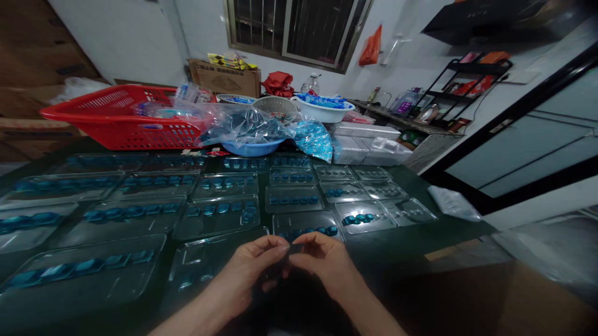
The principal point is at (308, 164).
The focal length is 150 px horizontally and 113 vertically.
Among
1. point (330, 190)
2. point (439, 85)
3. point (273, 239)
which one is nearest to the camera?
point (273, 239)

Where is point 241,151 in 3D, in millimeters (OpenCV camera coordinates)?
(-221, -57, 487)

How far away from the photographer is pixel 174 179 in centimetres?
39.3

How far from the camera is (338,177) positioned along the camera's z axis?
1.758ft

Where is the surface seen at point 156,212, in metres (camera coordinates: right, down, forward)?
(-0.322, 0.135, 0.313)

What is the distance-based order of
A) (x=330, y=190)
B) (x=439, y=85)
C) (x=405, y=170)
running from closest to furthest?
(x=330, y=190), (x=405, y=170), (x=439, y=85)

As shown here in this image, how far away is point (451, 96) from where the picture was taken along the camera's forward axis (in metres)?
1.332

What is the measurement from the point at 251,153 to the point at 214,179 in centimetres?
15.5

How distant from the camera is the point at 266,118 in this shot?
1.667 ft

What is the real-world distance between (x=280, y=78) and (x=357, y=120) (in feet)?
2.544

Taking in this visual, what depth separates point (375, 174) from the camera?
1.986 ft

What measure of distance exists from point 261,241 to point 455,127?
190.6cm

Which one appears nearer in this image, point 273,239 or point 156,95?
point 273,239

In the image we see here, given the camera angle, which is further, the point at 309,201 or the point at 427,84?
the point at 427,84

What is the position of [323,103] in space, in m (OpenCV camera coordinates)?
(0.063, -0.338, 0.614)

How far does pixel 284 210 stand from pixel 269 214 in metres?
0.038

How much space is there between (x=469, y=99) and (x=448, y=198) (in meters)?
1.522

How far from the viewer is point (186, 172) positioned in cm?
42.3

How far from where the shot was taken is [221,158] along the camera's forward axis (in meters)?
0.517

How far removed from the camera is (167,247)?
257 millimetres

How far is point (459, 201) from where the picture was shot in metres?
0.515

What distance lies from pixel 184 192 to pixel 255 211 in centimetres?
19.1

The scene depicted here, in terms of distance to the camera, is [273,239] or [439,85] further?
[439,85]
